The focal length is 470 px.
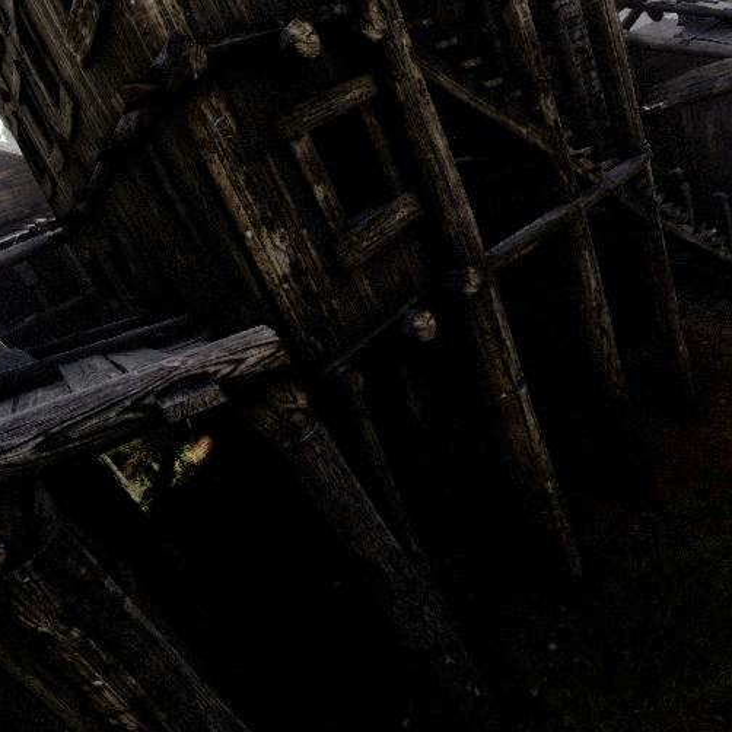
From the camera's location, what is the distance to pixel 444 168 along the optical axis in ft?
16.5

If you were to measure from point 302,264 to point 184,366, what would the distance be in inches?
59.3

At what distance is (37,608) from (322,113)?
4.45 m

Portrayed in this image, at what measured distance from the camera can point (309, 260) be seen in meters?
4.39

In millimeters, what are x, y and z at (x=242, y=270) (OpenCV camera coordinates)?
(-1195, -932, 4471)

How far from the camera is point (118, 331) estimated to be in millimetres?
7007

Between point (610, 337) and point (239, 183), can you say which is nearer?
point (239, 183)

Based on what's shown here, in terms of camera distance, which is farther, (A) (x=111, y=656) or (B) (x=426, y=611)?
(B) (x=426, y=611)

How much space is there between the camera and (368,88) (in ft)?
15.2

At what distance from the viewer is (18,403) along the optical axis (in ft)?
13.2

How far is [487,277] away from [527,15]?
340 cm

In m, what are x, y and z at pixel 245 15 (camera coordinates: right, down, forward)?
(-1.05, -3.05, 3.92)

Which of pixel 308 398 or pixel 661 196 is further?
pixel 661 196

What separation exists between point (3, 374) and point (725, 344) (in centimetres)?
1314

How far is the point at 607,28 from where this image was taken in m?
6.99

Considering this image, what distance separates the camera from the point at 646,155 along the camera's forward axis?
7772 mm

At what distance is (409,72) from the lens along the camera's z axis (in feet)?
15.4

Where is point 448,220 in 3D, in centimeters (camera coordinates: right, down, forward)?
(93, -165, 522)

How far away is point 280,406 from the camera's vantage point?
3970 millimetres

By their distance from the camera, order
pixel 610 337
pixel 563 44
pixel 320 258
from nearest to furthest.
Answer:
pixel 320 258 < pixel 610 337 < pixel 563 44

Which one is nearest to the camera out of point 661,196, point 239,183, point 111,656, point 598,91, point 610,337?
point 111,656

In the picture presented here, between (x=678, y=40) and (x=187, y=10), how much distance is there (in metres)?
15.1

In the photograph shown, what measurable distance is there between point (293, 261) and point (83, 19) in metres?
2.89
